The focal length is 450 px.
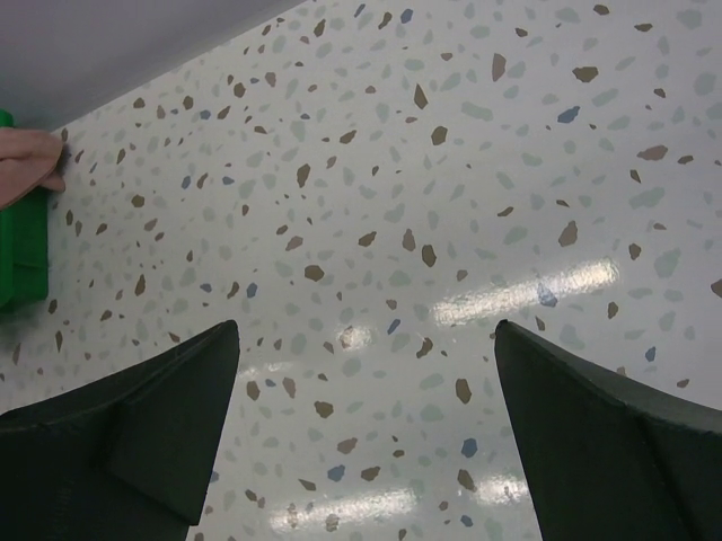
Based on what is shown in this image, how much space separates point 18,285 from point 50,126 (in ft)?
0.755

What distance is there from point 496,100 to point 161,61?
16.27 inches

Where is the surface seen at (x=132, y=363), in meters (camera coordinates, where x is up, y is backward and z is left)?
(-0.095, -0.488, 0.263)

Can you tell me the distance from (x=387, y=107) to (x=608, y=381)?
0.387 meters

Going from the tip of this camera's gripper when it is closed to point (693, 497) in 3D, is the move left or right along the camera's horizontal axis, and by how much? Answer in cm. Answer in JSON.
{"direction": "right", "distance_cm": 4.6}

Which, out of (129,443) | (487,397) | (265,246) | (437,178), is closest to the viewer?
(129,443)

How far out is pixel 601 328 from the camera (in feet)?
1.117

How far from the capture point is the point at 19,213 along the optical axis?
530 mm

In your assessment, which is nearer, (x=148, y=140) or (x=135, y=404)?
(x=135, y=404)

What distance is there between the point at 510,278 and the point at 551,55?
20.1cm

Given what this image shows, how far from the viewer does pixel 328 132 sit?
447mm

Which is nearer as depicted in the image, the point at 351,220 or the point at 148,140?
the point at 351,220

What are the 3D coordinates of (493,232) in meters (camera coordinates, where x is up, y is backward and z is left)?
(0.038, -0.379, -0.105)

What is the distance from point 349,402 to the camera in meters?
0.399

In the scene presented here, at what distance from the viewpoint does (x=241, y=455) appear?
426 mm

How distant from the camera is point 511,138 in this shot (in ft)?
1.264

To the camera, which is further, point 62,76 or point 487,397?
point 62,76

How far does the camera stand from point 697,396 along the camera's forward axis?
314mm

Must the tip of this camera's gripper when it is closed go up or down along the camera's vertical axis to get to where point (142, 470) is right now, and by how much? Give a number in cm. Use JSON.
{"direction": "down", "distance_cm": 2.0}

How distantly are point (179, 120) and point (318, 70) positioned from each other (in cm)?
18.1

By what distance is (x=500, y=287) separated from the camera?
1.215 ft

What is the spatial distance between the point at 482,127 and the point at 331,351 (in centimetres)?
24.4

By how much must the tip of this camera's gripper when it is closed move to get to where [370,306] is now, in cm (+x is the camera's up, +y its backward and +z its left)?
(-0.8, -25.6, -0.2)

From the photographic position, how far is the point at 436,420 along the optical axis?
37.1cm

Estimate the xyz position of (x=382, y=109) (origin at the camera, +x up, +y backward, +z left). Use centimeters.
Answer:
(16.3, -43.1, -1.3)

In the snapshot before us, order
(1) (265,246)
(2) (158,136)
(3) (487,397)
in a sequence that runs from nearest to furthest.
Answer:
1. (3) (487,397)
2. (1) (265,246)
3. (2) (158,136)

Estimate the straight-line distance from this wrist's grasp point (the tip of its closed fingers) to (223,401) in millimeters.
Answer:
50
